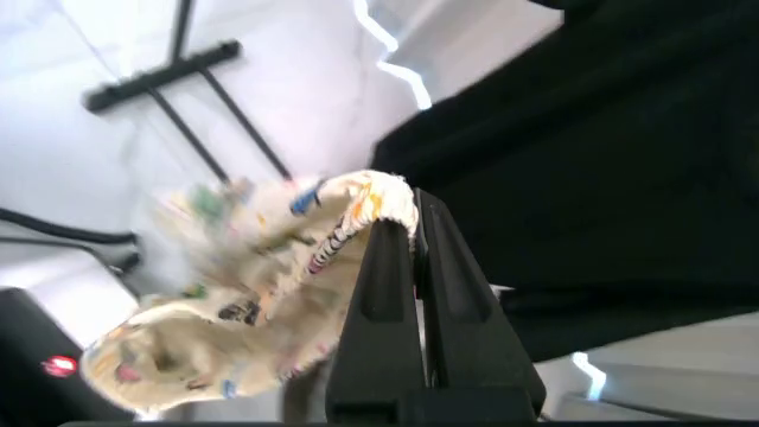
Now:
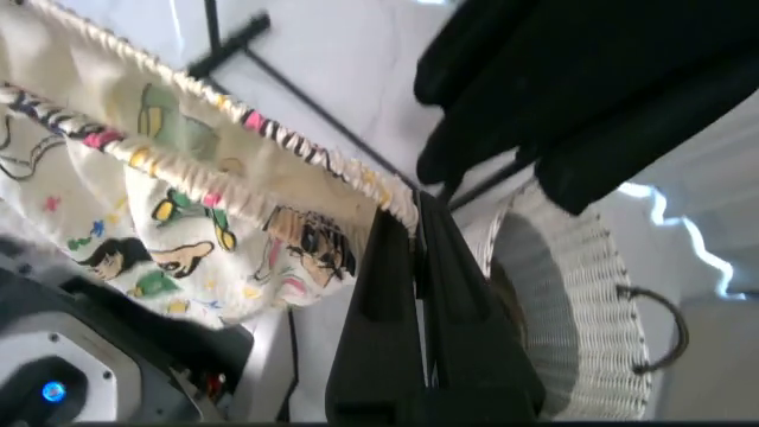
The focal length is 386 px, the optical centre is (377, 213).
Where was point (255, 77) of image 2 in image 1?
[210, 105]
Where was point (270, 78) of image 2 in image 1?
[226, 110]
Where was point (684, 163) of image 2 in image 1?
hidden
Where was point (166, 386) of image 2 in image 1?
out of view
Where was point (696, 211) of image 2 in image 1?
hidden
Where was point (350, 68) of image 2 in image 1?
[310, 119]
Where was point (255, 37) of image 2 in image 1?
[219, 62]
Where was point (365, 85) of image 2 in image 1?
[322, 140]
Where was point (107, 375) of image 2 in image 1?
out of view
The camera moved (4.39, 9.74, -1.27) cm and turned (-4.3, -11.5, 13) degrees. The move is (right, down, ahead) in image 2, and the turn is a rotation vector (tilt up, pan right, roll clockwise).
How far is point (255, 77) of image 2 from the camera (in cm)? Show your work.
In image 1: (210, 105)
Lens distortion: small
With the camera's turn undone = (210, 105) rotated by (4.3, 11.5, -13) degrees = (271, 112)
Shift in y = 112 − 77 = 35 px
Pixels from centre = 112 − 213 = -101 px
Depth = (focal length × move down − pixels from centre × move ahead) ÷ shift = (386 × 9.74 − (-101) × (-1.27)) ÷ 35 = (3759.64 − 128.27) ÷ 35 = 3631.37 ÷ 35 = 103.8 cm
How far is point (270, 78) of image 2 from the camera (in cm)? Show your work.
In image 1: (226, 110)
Lens distortion: small
With the camera's turn undone = (226, 110) rotated by (4.3, 11.5, -13) degrees = (286, 113)
Shift in y = 113 − 78 = 35 px
Pixels from centre = 113 − 213 = -100 px
Depth = (focal length × move down − pixels from centre × move ahead) ÷ shift = (386 × 9.74 − (-100) × (-1.27)) ÷ 35 = (3759.64 − 127) ÷ 35 = 3632.64 ÷ 35 = 103.8 cm
